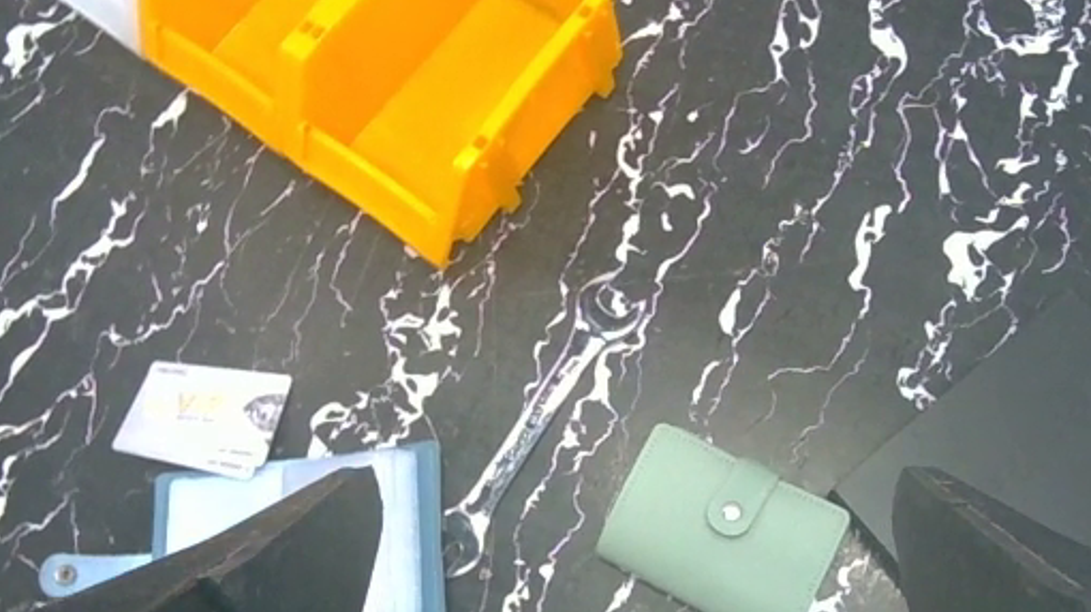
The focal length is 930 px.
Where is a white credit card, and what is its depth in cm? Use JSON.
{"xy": [202, 420], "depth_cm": 51.1}
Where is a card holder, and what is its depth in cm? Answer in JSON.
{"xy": [717, 533], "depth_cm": 44.1}
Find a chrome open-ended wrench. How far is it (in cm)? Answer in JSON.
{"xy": [610, 315], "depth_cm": 50.9}
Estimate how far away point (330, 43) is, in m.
0.48
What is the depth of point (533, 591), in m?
0.47
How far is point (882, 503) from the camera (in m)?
0.44
